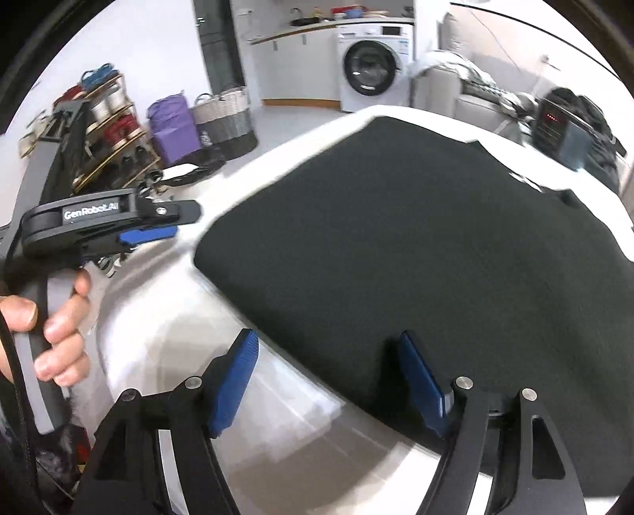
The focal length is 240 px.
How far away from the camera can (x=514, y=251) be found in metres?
0.172

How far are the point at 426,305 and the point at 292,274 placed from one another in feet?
0.306

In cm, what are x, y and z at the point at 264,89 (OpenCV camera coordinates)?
(-75.4, -222.1, 223.2)

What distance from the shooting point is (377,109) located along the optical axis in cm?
48.6

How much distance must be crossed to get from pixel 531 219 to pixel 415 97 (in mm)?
1740

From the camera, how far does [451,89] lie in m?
1.032

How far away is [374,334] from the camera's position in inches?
5.53

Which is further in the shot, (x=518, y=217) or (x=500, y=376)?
(x=518, y=217)

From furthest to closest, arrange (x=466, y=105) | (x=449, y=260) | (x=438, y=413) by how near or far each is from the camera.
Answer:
1. (x=466, y=105)
2. (x=449, y=260)
3. (x=438, y=413)

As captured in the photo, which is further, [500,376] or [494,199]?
[494,199]

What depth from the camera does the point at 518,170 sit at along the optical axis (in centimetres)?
29.5

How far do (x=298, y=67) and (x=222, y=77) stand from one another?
0.873 metres

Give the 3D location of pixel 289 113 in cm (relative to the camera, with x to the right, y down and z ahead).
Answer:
(-41.4, -178.7, 224.3)

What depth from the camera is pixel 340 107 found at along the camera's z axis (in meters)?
2.040

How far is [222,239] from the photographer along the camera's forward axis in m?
0.190

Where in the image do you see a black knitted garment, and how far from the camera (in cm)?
(416, 253), 17.6 cm

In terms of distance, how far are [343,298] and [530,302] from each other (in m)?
0.151

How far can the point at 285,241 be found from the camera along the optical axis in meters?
0.187
